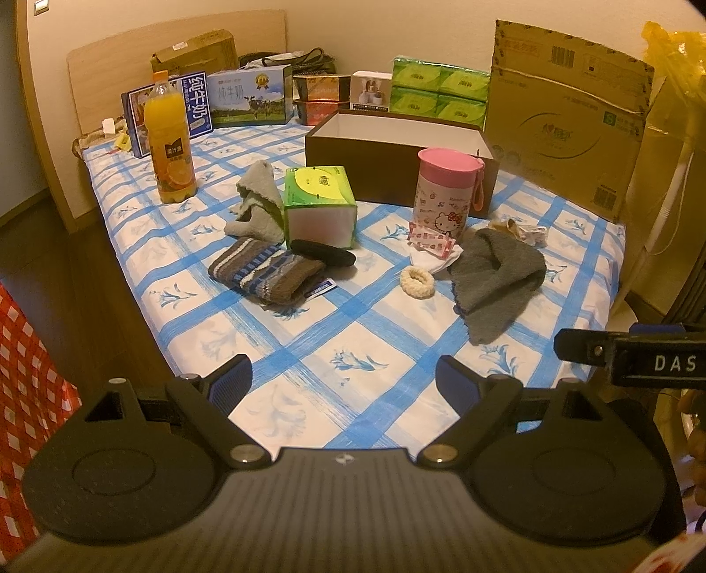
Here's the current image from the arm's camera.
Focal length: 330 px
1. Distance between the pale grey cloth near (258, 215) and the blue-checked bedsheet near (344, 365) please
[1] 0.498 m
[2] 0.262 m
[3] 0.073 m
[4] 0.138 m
2
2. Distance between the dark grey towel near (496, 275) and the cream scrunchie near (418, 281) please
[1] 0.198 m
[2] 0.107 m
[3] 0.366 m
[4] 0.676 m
2
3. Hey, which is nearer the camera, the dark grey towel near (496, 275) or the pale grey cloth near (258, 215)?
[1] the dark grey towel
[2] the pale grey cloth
1
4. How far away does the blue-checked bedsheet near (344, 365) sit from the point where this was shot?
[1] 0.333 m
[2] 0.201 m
1
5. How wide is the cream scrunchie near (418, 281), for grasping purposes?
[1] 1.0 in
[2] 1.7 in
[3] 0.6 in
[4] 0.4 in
2
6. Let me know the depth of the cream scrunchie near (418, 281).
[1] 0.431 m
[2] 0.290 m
1
